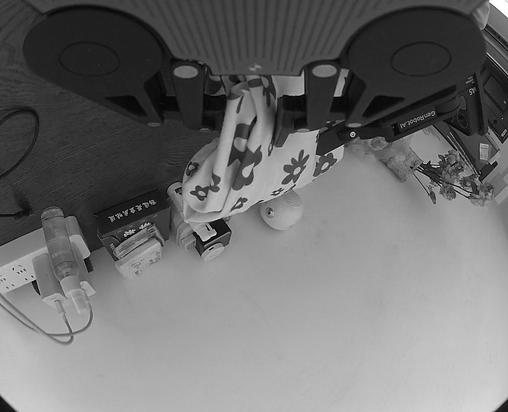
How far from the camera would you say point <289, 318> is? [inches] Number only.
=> 14.9
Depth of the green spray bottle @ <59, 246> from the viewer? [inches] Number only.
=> 7.2
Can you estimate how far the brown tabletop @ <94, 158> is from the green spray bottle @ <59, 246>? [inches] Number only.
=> 4.0
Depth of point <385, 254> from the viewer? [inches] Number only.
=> 21.9
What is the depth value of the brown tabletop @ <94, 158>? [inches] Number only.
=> 8.1
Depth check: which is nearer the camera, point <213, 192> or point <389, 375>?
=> point <213, 192>
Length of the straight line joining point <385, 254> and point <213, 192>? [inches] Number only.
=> 23.5
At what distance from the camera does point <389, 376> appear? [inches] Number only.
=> 13.3
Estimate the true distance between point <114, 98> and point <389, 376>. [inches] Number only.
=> 23.7
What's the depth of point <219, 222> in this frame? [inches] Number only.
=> 14.8
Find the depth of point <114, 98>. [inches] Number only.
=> 2.6
